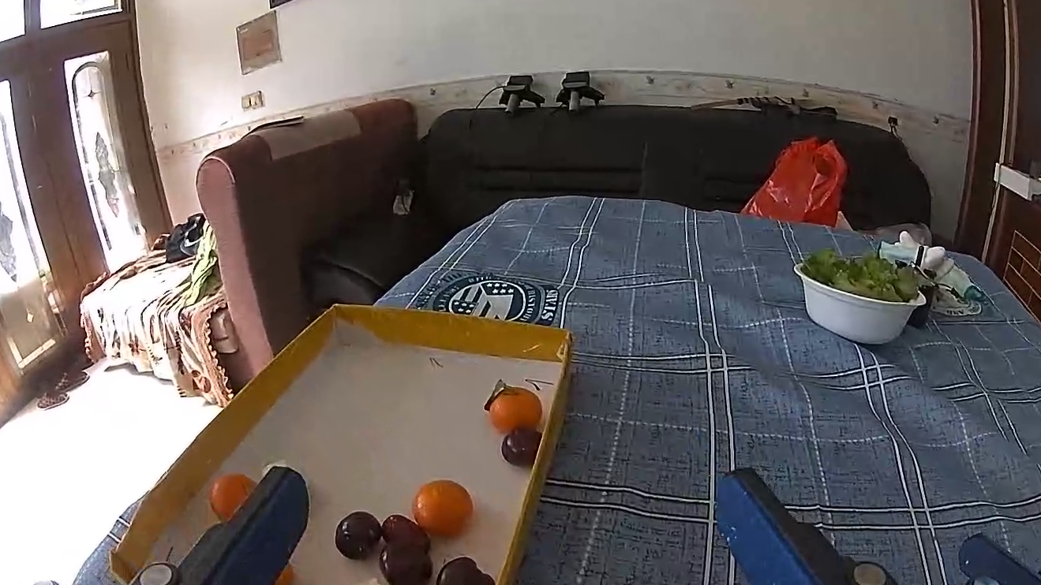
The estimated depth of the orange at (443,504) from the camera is 10.5 in.
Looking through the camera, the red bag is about 40.0 in away.
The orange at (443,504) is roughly 1.4 in across.
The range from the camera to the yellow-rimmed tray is 15.0 in.
